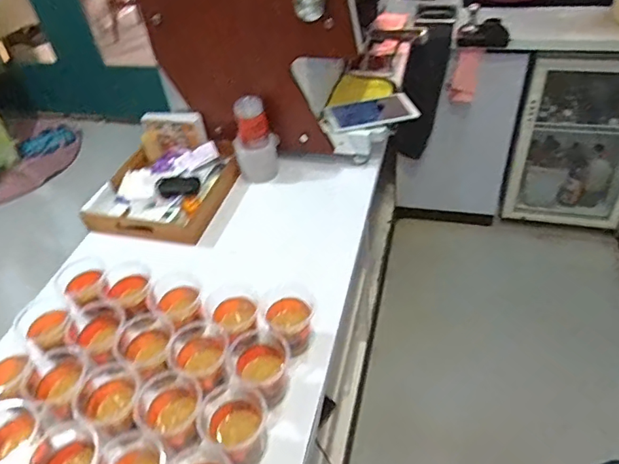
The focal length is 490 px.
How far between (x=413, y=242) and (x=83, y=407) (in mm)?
1867

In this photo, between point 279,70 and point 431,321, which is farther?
point 431,321

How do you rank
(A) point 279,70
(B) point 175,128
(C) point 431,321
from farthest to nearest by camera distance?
1. (C) point 431,321
2. (B) point 175,128
3. (A) point 279,70

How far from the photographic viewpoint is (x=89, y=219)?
1.058m

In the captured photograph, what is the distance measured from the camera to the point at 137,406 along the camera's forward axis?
26.53 inches

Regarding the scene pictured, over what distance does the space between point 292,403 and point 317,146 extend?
2.042 ft

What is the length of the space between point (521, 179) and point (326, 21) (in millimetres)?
1430

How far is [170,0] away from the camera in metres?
1.053

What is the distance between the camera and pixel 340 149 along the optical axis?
1.153m

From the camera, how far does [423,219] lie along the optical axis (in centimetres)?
230.0

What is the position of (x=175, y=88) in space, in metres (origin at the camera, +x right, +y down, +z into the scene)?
(-0.322, -0.344, 1.175)

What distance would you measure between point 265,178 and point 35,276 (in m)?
1.882

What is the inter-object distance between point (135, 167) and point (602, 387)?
2.046m

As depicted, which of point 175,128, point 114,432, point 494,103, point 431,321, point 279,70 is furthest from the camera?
point 431,321

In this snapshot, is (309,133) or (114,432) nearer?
(114,432)

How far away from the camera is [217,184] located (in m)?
1.091

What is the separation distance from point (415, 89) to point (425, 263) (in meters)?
0.912

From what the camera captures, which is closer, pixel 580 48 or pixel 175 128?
pixel 175 128

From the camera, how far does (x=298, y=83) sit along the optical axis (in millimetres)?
1081

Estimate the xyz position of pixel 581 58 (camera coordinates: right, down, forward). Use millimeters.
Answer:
(903, -577, 1630)

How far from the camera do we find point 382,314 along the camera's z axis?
2.475 m

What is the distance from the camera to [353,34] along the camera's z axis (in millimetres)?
963

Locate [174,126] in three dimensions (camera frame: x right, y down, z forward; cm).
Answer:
(-33.3, -26.1, 121.1)
